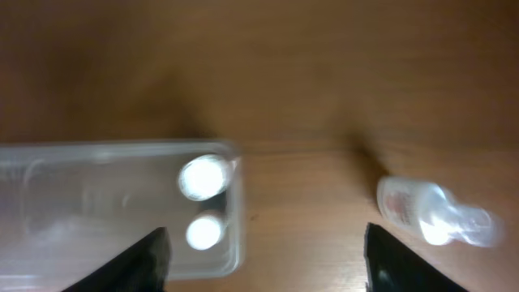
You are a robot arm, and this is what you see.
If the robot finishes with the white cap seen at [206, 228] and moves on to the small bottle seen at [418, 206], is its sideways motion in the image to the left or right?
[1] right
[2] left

1

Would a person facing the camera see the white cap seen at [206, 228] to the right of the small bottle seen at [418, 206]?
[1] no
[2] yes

2

